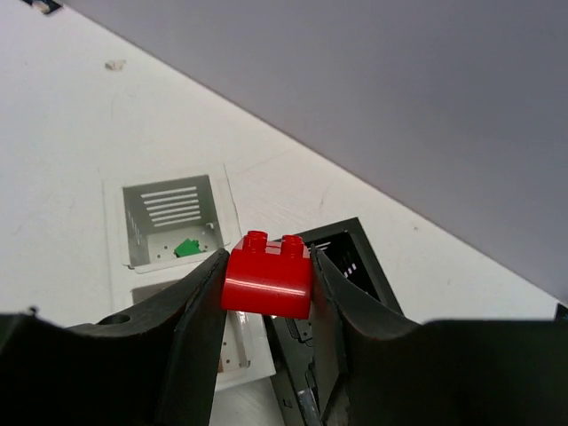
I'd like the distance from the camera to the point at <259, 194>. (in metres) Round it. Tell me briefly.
Around 0.46 m.
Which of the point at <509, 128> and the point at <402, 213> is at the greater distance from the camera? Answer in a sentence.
The point at <402, 213> sits farther back.
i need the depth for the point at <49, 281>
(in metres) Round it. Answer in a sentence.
It's roughly 0.38 m from the lens.
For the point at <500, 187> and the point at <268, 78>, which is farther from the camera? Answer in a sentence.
The point at <268, 78> lies farther out.
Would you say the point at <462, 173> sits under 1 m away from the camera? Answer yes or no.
yes
